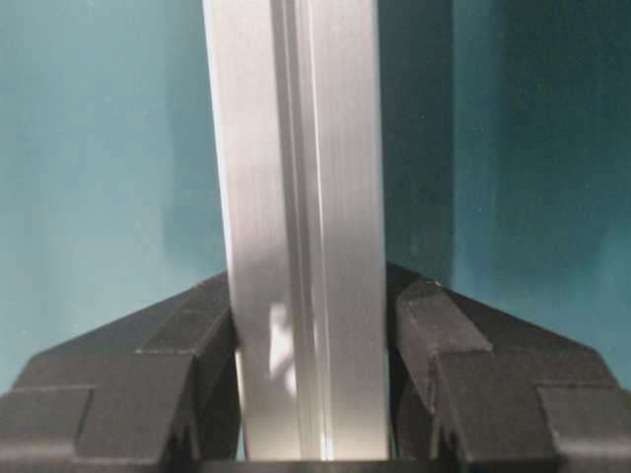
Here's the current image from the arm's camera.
From this vantage point, how far off is point (126, 114) (centimetres)?
16.4 centimetres
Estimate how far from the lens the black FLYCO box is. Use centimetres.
I don't see the black FLYCO box anywhere in the frame.
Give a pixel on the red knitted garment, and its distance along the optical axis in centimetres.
This image doesn't seem to have a red knitted garment in it.
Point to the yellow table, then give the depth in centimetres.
No yellow table in view, so I can't say.
